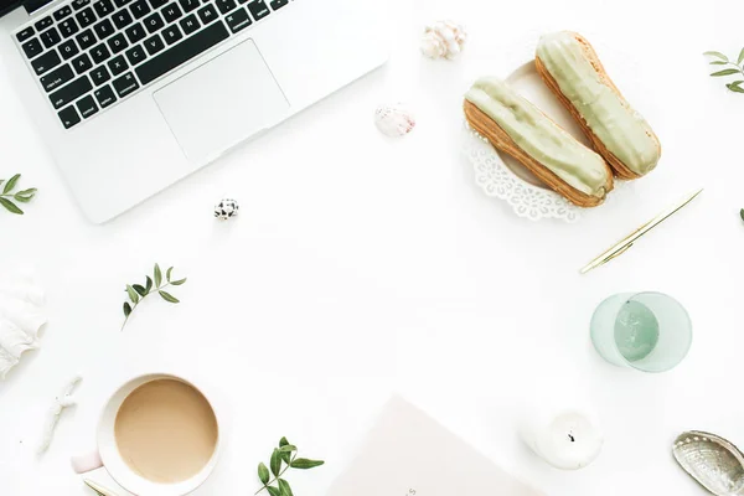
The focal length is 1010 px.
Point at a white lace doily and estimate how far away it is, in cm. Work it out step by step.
Location: (513, 184)
Opposite edges: (463, 146), (574, 221)
Size in the image = sqrt((574 - 463)**2 + (221 - 146)**2) = 134 px
Actual size ~ 12.2 cm
Depth = focal length * actual size / size in the image = 1010 * 12.2 / 134 = 92.0 cm
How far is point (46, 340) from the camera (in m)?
0.94
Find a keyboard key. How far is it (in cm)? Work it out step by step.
Location: (181, 52)
Opposite edges: (139, 77), (225, 27)
Size in the image = sqrt((225 - 139)**2 + (77 - 27)**2) = 99 px
Actual size ~ 8.9 cm
Depth = focal length * actual size / size in the image = 1010 * 8.9 / 99 = 90.8 cm
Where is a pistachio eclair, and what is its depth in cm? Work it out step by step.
Location: (537, 143)
Opposite edges: (470, 89), (604, 195)
Size in the image = sqrt((604 - 470)**2 + (195 - 89)**2) = 171 px
Actual size ~ 14.9 cm
Depth = focal length * actual size / size in the image = 1010 * 14.9 / 171 = 88.0 cm
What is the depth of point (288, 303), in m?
0.94
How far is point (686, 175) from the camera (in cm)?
94.4
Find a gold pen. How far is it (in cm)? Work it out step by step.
Location: (637, 234)
Opposite edges: (582, 273), (702, 189)
Size in the image = sqrt((702 - 582)**2 + (273 - 189)**2) = 146 px
Actual size ~ 13.4 cm
Depth = focal length * actual size / size in the image = 1010 * 13.4 / 146 = 92.7 cm
